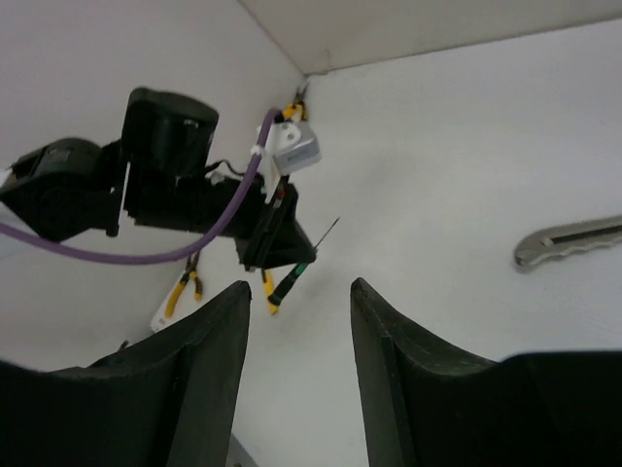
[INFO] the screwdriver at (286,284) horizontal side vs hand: Left.
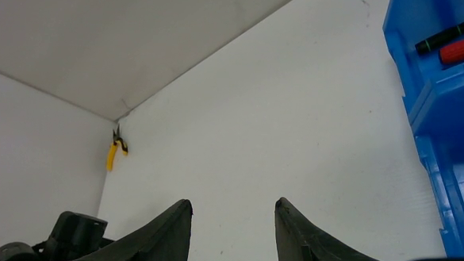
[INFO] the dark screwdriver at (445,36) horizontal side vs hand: Right.
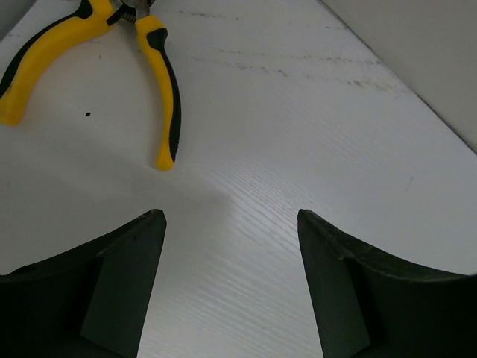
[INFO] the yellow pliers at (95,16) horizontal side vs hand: Left.
